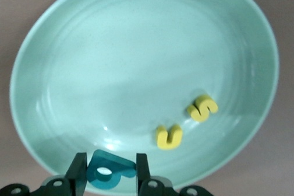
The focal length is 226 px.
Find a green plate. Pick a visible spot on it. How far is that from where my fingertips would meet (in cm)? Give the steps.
Where the fingertips would meet: at (112, 166), depth ≈ 16.4 cm
Green plate: at (131, 55), depth ≈ 17.2 cm
Forward = object depth - fingertip depth = 17.2 - 16.4 = 0.8 cm
Right of the fingertips ≈ 1.4 cm
Down from the fingertips ≈ -8.2 cm
Total distance = sqrt(forward^2 + right^2 + down^2) = sqrt(0.8^2 + 1.4^2 + (-8.2)^2) = 8.4 cm
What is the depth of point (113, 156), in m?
0.15
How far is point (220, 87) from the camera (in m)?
0.20
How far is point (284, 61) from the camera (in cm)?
19.5
